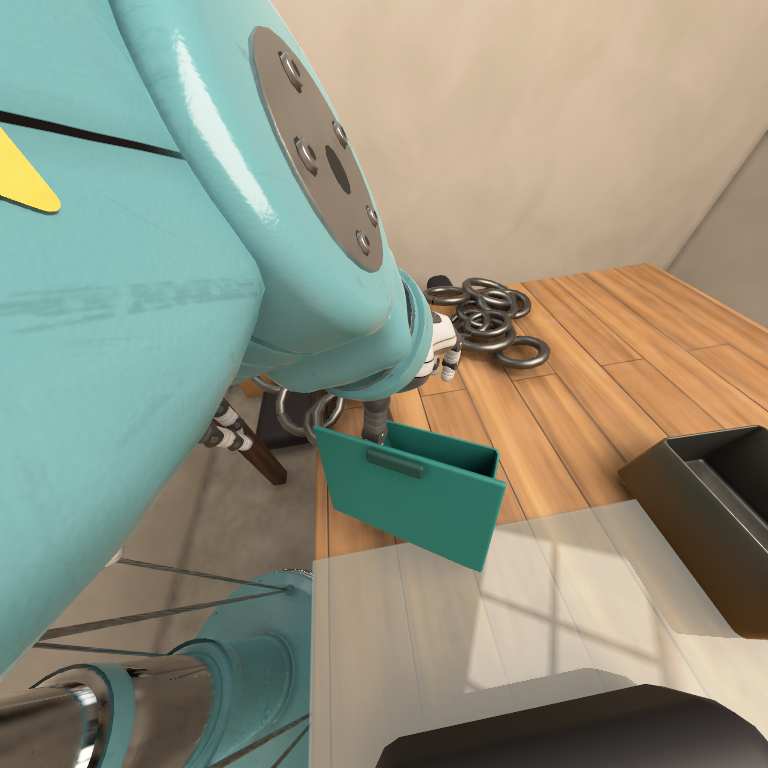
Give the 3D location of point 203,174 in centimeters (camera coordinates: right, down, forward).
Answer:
(-2.1, -2.4, 3.1)

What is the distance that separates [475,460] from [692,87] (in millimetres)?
2260

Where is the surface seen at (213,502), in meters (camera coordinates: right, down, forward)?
(-0.776, 0.539, 1.239)

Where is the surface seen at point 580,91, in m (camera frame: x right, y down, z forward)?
(0.911, -1.356, 1.263)

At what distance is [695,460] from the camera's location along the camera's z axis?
0.397 meters

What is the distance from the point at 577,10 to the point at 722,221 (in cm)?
159.0

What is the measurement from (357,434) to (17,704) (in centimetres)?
41.8

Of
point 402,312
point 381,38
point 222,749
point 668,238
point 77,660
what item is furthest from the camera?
point 668,238

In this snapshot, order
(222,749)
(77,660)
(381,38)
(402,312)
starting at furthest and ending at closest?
(381,38)
(77,660)
(222,749)
(402,312)

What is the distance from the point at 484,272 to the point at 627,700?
6.594 feet

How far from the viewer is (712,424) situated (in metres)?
0.436

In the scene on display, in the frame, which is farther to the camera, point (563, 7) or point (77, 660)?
point (563, 7)

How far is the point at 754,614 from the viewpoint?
259mm

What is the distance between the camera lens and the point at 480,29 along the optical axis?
1.084m

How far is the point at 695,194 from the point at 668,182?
0.260m

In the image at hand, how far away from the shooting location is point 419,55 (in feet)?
3.642

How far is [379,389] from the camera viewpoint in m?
0.117

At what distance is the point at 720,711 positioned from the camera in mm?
189

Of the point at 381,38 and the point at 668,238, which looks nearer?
the point at 381,38

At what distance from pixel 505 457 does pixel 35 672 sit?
1151 mm

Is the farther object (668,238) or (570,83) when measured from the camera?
(668,238)

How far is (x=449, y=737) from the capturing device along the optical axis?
216mm

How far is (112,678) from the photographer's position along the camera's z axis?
1.016 feet
